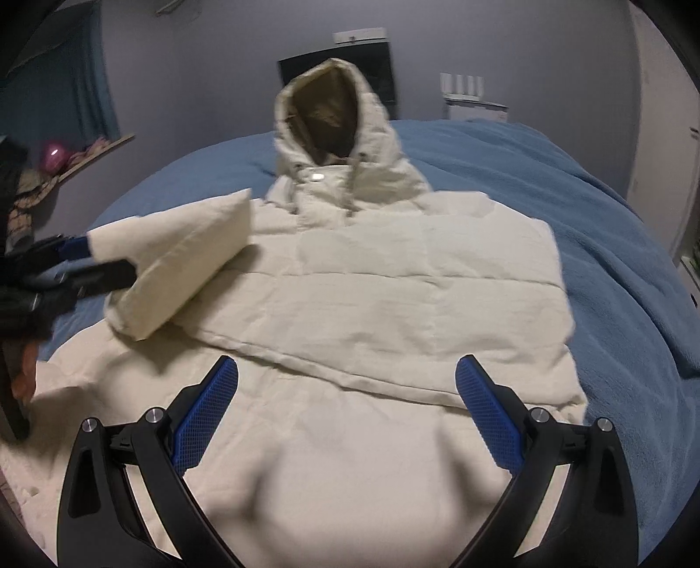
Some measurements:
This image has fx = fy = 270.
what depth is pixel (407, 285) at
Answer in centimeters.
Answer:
23.0cm.
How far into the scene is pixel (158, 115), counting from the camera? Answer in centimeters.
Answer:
142.4cm.
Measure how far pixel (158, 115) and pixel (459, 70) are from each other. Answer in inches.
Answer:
87.0in.
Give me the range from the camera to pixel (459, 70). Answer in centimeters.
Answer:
113.6cm.
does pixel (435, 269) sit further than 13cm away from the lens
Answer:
Yes.
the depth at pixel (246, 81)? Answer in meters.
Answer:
1.471m.
